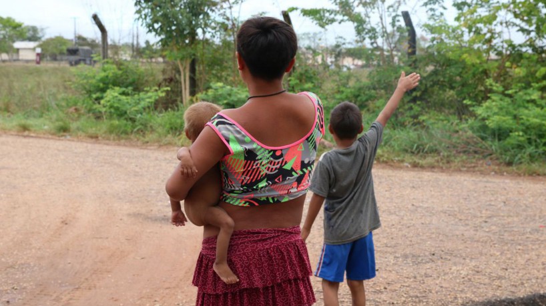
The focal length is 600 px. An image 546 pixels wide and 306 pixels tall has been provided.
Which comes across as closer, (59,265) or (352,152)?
(352,152)

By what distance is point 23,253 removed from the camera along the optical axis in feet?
15.4

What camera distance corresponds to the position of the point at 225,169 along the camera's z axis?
6.21ft

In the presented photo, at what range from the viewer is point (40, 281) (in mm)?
4199

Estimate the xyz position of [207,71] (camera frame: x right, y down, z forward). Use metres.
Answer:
(-1.25, -1.58, 11.52)

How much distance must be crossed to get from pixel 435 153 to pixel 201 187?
751 centimetres

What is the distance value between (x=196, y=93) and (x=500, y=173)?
19.5ft

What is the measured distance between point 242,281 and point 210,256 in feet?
0.46

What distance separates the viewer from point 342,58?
10336mm

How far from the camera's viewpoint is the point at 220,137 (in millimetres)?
1799

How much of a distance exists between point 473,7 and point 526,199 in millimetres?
4136

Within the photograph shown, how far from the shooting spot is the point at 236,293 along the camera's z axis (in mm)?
1982

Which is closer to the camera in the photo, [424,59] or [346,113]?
[346,113]

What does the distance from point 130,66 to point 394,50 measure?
5.40 metres

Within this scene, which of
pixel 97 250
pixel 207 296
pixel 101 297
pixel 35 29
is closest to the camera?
pixel 207 296

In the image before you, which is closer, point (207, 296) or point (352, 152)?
point (207, 296)

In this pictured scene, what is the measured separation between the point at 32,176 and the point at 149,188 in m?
1.56

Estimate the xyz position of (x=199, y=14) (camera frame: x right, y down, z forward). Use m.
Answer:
(-1.35, -2.57, 11.05)

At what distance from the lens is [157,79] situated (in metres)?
12.2

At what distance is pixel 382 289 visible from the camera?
4.12 m

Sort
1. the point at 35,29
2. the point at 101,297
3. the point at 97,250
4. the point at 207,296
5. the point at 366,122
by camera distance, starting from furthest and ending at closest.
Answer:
the point at 35,29 → the point at 366,122 → the point at 97,250 → the point at 101,297 → the point at 207,296

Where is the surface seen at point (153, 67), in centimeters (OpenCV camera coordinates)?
(-247, -178, 1234)

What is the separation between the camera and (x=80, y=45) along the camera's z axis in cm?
3067
